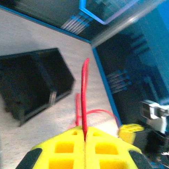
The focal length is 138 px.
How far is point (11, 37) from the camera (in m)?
0.471
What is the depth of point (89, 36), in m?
0.878
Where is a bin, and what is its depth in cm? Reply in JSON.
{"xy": [30, 81], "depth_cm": 44.7}
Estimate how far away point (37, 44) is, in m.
0.549
